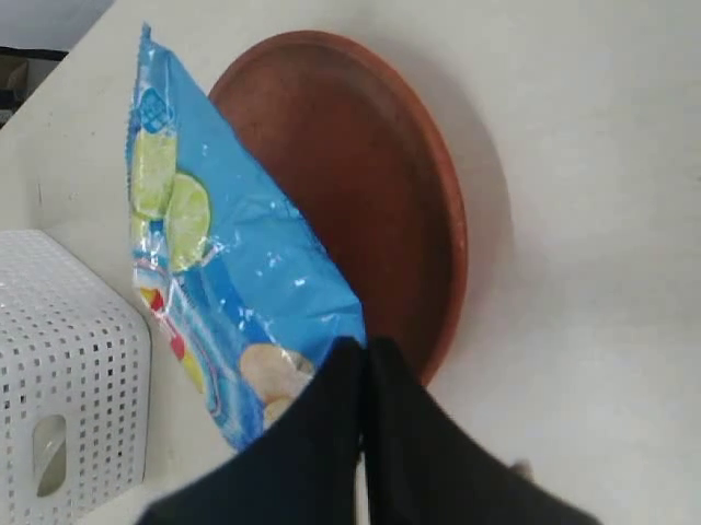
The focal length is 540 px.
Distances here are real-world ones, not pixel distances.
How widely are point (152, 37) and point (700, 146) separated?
0.837ft

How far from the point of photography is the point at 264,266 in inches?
5.37

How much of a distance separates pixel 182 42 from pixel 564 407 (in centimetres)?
23.1

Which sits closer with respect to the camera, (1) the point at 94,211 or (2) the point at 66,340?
(2) the point at 66,340

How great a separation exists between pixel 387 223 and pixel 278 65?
3.04 inches

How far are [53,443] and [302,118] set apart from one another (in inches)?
8.55

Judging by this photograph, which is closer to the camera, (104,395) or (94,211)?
(104,395)

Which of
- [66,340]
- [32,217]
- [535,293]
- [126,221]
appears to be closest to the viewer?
[535,293]

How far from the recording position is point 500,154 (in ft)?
0.521

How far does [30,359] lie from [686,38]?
11.55 inches

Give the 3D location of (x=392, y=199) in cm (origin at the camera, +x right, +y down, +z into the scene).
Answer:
(1.5, -1.4, 18.3)

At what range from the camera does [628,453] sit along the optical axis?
144 mm

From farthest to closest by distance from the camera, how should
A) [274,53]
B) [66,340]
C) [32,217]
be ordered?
[32,217] > [66,340] > [274,53]

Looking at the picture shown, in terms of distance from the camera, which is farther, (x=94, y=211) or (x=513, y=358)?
(x=94, y=211)

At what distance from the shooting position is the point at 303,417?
0.267 feet

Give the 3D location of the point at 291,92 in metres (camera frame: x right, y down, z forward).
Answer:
(-0.022, -0.058, 0.209)

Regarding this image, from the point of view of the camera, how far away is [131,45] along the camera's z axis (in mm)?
298

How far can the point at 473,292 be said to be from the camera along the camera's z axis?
171 millimetres

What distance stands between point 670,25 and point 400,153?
8.0 cm

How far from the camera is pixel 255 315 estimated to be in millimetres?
135

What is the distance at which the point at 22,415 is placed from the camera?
263 millimetres

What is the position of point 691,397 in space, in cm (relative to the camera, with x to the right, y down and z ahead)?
(8.3, 3.8, 13.2)

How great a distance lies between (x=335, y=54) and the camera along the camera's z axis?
187mm
